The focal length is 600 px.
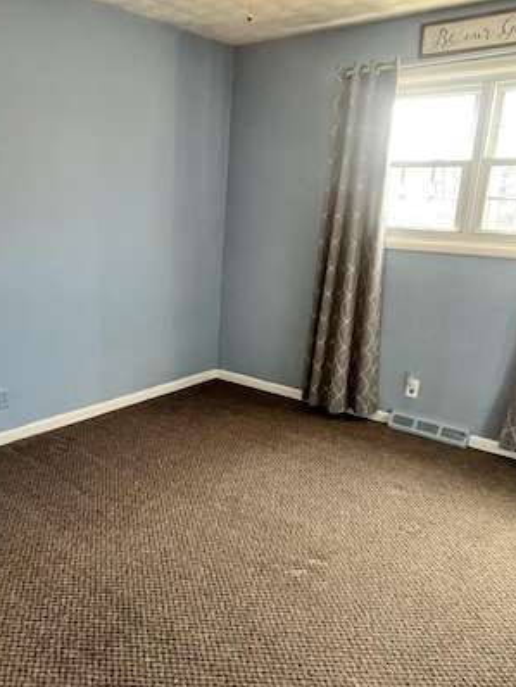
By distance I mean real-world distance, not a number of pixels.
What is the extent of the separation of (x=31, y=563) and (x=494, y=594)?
1.78m

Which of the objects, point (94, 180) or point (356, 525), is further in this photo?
point (94, 180)

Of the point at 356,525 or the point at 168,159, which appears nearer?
the point at 356,525

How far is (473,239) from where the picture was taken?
3762 millimetres

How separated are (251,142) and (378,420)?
215 cm

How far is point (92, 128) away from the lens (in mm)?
3490

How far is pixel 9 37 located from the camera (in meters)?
2.99

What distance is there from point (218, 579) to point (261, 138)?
3160 mm

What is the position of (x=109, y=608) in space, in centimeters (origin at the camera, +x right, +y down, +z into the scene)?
(-53, 94, 204)

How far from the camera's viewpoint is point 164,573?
89.5 inches

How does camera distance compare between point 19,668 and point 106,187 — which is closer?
point 19,668

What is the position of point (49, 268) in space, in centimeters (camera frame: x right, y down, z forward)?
(-123, -43, 339)

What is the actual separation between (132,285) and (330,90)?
1.78m

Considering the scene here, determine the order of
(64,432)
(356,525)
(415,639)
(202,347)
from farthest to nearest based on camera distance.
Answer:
1. (202,347)
2. (64,432)
3. (356,525)
4. (415,639)

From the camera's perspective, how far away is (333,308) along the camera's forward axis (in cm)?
414

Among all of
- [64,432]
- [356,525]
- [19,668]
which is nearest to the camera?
[19,668]

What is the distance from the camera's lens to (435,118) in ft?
12.7

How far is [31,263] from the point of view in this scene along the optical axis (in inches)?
130

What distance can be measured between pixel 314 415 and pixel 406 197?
1.50m

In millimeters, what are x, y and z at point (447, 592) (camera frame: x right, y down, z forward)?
(701, 958, 2377)

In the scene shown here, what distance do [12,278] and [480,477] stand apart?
9.09ft

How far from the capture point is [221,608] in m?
2.12

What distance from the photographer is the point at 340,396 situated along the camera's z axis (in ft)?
13.5
